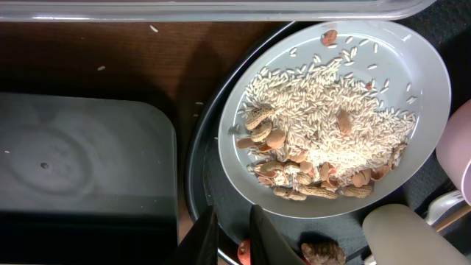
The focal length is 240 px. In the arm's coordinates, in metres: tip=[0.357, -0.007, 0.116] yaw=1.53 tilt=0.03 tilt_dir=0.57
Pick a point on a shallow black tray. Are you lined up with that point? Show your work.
Shallow black tray: pixel (210, 191)
Spot straight below the gripper: (233, 112)
Offset right in the picture ≈ -0.023 m
Offset up in the picture ≈ -0.096 m
Picture right, in the arm's axes = (cos(yaw), sin(yaw)) = (cos(1.53), sin(1.53)) = (0.041, 0.999)
Picture up, in the arm's axes = (-sin(yaw), cos(yaw)) = (-0.999, 0.041)
Move = offset right × picture right + offset up × picture up = -0.023 × (0.041, 0.999) + (-0.096) × (-0.999, 0.041) = (0.095, -0.027) m
Target = tip + move = (0.357, -0.007) + (0.095, -0.027) = (0.452, -0.034) m
Distance to move = √(0.095² + (-0.027)²) = 0.099 m
Lined up (within 0.02 m)? 0.099 ≥ 0.02, so no
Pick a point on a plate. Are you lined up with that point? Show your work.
Plate: pixel (408, 59)
Spot straight below the gripper: (233, 112)
Offset right in the picture ≈ 0.132 m
Offset up in the picture ≈ 0.040 m
Picture right, in the arm's axes = (cos(yaw), sin(yaw)) = (cos(1.53), sin(1.53)) = (0.041, 0.999)
Picture up, in the arm's axes = (-sin(yaw), cos(yaw)) = (-0.999, 0.041)
Move = offset right × picture right + offset up × picture up = 0.132 × (0.041, 0.999) + 0.040 × (-0.999, 0.041) = (-0.035, 0.134) m
Target = tip + move = (0.357, -0.007) + (-0.035, 0.134) = (0.322, 0.127) m
Distance to move = √((-0.035)² + 0.134²) = 0.138 m
Lined up (within 0.02 m)? 0.138 ≥ 0.02, so no
